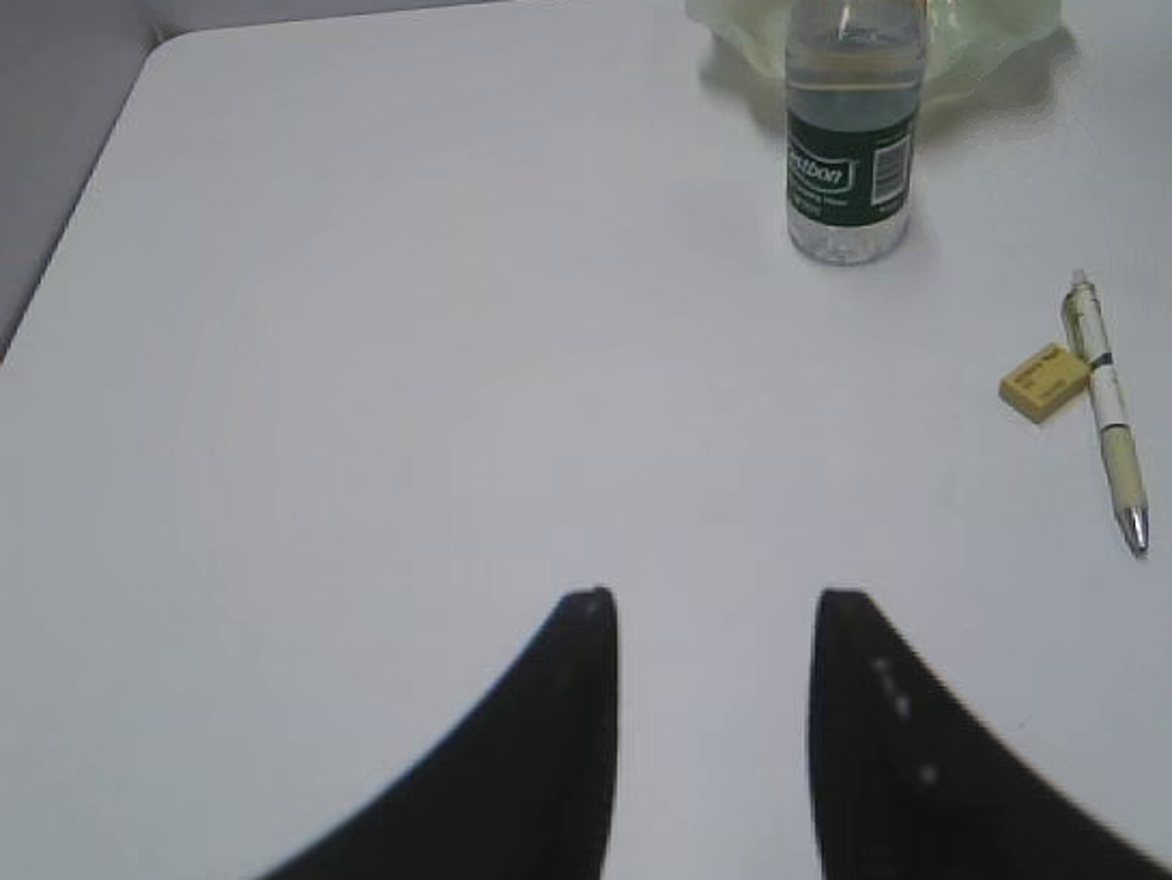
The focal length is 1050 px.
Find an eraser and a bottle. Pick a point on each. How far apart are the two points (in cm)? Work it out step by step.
Eraser: at (1054, 373), depth ~ 43.8 cm
Bottle: at (856, 33), depth ~ 42.7 cm
Gap in the image plane ~ 16.0 cm
Depth gap = 43.8 - 42.7 = 1.1 cm
Distance = sqrt(gap in the image plane**2 + depth gap**2) = sqrt(16.0**2 + 1.1**2) = 16.0 cm
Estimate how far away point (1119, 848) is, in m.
0.07
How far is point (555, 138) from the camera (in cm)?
58.7
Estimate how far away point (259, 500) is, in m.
0.43
